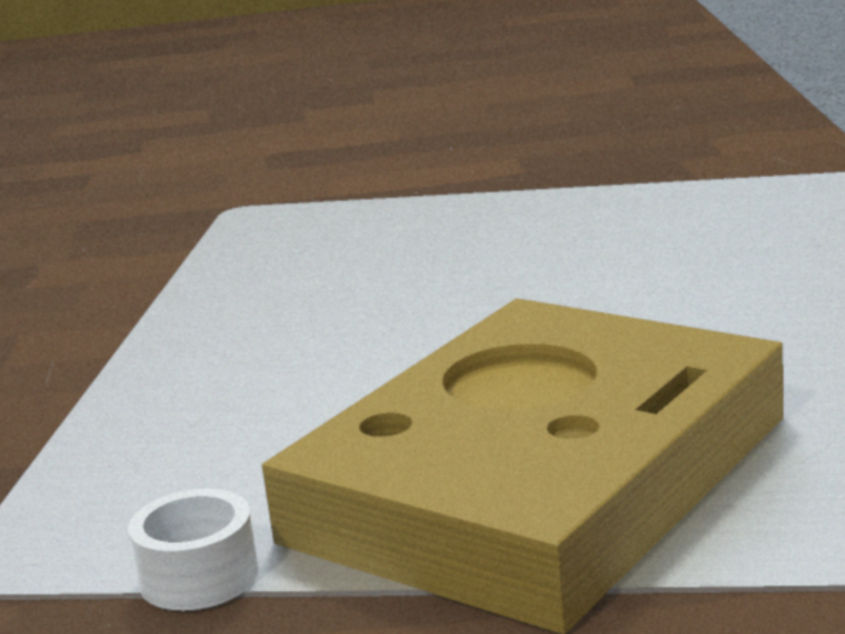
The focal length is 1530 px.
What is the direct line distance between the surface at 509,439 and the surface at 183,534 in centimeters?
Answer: 9
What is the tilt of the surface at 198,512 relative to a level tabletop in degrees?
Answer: 90
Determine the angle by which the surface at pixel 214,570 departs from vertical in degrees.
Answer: 0
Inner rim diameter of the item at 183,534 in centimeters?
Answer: 2
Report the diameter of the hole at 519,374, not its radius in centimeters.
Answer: 4
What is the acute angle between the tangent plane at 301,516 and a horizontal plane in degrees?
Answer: 90
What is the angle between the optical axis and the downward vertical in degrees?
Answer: 68
